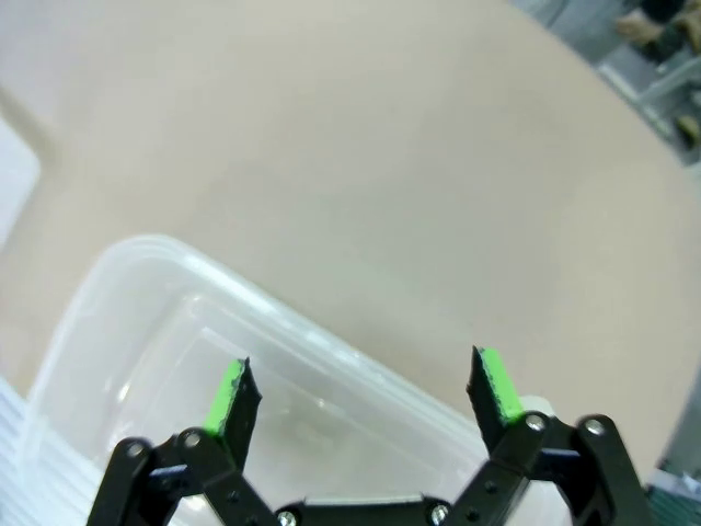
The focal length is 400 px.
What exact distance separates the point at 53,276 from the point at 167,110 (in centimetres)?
16.6

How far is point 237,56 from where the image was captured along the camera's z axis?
295mm

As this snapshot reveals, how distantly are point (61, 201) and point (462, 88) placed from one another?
0.36 metres

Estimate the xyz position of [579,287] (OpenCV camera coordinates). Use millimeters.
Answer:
(206, 15, 318)

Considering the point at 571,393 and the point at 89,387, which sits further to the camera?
the point at 571,393

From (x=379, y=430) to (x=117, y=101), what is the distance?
1.136 feet

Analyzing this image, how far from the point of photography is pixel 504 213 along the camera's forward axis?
12.33 inches

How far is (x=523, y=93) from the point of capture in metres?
0.33

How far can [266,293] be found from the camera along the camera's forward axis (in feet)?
0.93

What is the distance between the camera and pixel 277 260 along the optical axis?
286 mm

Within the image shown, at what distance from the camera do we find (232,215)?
285 mm

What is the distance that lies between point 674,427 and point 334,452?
391 millimetres

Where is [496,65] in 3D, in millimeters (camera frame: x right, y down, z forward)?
(139, -196, 327)

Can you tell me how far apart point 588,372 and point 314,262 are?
265mm

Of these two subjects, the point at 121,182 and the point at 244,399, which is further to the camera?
the point at 121,182

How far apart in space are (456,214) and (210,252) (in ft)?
0.63

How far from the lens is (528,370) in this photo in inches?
11.99

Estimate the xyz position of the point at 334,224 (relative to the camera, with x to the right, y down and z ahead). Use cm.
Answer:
(-1.2, -3.5, 29.4)

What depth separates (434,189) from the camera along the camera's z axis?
0.31 metres

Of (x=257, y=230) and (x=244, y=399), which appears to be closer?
(x=244, y=399)

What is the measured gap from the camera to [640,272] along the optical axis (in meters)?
0.33
